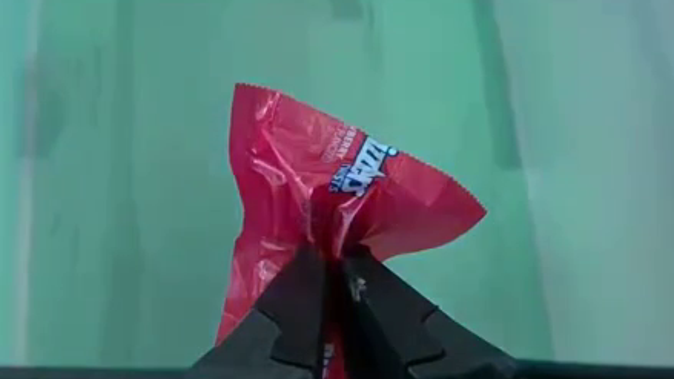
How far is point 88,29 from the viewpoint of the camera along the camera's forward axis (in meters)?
0.163

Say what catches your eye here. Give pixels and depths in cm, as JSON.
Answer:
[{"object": "flat pink-red packet", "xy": [321, 197], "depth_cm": 10.2}]

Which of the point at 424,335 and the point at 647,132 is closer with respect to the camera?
the point at 424,335

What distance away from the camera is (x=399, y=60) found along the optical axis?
0.608 ft

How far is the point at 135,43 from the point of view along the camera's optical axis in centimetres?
16.5

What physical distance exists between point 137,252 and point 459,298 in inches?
4.18

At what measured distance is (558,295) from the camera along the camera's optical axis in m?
0.178

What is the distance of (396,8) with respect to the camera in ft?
0.623

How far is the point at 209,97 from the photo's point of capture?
0.167 metres

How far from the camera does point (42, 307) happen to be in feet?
0.463

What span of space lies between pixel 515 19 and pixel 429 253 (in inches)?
3.93

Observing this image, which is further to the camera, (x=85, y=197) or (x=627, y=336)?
(x=627, y=336)

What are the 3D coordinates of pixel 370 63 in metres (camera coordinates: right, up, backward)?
(0.012, 0.046, -0.183)

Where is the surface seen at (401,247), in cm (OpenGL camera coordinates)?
(1.4, -1.3, -11.1)

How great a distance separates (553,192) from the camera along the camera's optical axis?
0.186 metres

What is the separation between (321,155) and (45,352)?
4.16 inches

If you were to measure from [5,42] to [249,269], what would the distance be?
12.4 cm

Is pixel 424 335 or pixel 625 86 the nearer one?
pixel 424 335
